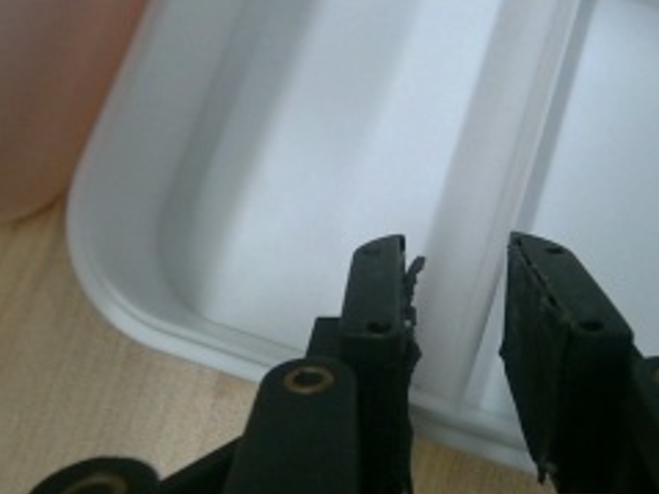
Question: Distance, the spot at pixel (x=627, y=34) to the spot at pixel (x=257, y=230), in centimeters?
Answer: 9.5 cm

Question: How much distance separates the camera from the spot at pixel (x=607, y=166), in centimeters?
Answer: 12.1 cm

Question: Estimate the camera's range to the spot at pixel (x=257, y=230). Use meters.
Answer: 0.140 m

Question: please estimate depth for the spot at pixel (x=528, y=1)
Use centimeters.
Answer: 13.8 cm

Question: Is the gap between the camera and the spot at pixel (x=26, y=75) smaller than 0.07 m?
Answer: no

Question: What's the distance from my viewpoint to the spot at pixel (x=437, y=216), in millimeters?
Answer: 127 mm

